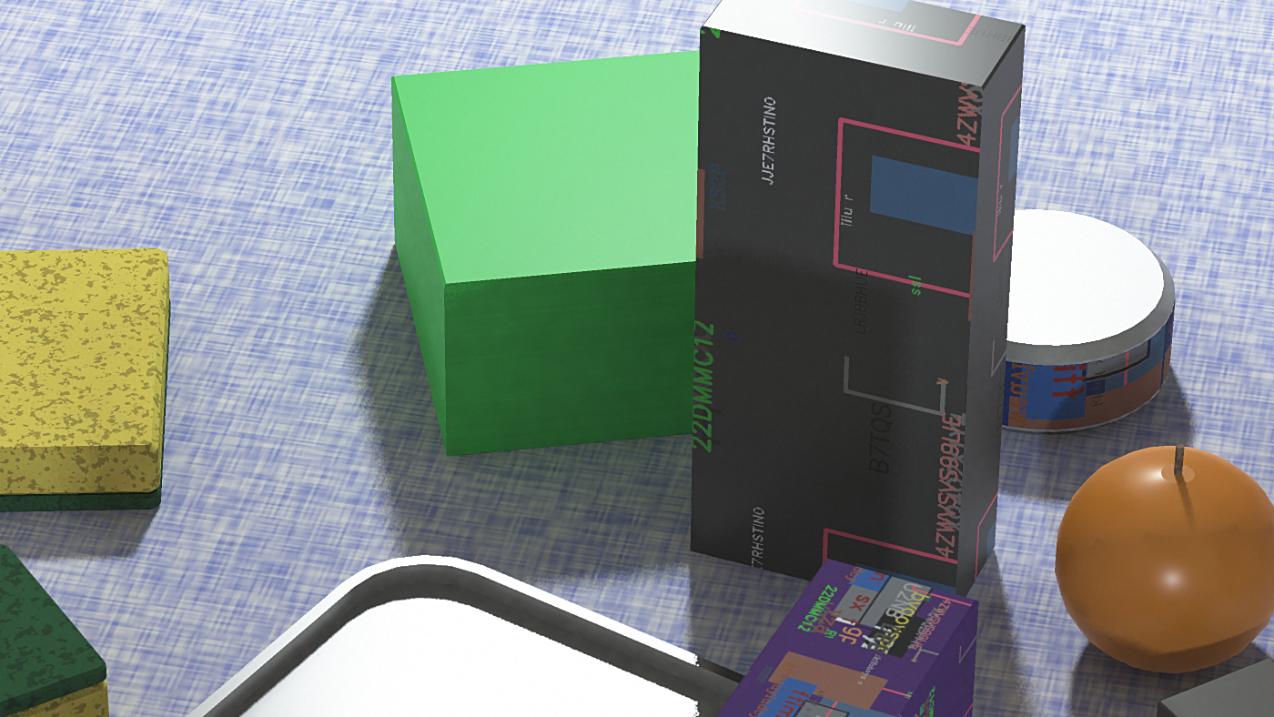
1. please estimate depth for the box at (853, 285)
a: 0.63m
b: 1.59m
c: 1.00m
d: 2.52m
b
2. Depth reading at the spot at pixel (973, 420)?
a: 1.61m
b: 2.40m
a
3. What's the distance from my viewpoint to the spot at pixel (980, 400)?
a: 1.12m
b: 1.61m
c: 2.33m
d: 0.77m
b
4. Find the real distance, not the image one, between the box at (853, 285) and the spot at pixel (794, 116).
a: 0.08m
b: 0.04m
c: 0.06m
d: 0.03m
c
5. Estimate how far the spot at pixel (973, 420) lies from the spot at pixel (204, 247) in the physical scene.
a: 0.47m
b: 0.71m
c: 0.32m
d: 1.05m
c
6. Relative to the camera, is the spot at pixel (204, 247) nearer than the spot at pixel (794, 116)?
a: No
b: Yes
a
7. Estimate depth: the spot at pixel (49, 678).
a: 3.17m
b: 0.77m
c: 1.56m
d: 0.38m
c
8. How far is the spot at pixel (980, 400) to the spot at pixel (417, 676)?
a: 0.09m
b: 0.19m
c: 0.39m
d: 0.79m
b
